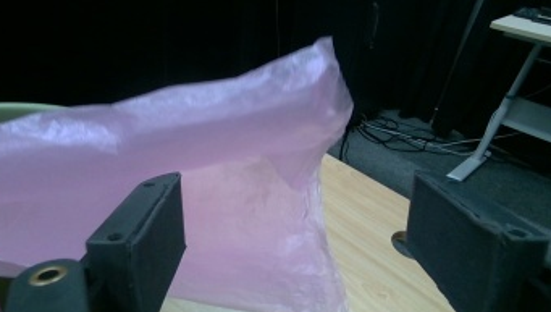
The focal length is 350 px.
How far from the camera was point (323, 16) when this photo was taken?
1.554m

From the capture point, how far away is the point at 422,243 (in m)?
0.090

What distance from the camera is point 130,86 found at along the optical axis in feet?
4.964

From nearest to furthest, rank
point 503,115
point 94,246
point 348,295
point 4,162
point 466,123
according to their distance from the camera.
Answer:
1. point 94,246
2. point 4,162
3. point 348,295
4. point 503,115
5. point 466,123

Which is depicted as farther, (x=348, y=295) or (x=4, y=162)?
(x=348, y=295)

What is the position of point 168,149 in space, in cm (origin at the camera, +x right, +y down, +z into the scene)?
(-3.8, -0.2, 12.3)

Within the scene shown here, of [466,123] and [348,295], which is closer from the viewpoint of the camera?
[348,295]

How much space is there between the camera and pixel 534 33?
4.188ft

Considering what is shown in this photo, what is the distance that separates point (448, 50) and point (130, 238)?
220.7 cm

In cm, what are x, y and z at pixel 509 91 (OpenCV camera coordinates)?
(108.4, -29.9, 165.6)

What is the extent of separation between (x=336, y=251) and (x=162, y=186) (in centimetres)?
37.6

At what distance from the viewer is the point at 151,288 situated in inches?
2.65

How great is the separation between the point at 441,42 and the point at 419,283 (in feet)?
6.256

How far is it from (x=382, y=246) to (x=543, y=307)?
1.308 feet

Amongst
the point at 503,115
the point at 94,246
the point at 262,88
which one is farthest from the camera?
the point at 503,115

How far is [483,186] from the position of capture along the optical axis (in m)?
1.731

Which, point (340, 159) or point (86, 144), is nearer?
point (86, 144)

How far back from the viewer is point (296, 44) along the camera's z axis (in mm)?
1662

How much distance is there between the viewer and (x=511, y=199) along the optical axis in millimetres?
1663

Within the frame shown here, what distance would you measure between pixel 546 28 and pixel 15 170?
170.7 cm

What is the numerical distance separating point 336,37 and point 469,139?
3.283 ft

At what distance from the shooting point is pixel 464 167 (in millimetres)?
1782

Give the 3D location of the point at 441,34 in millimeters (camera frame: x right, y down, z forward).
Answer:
(911, -663, 1962)
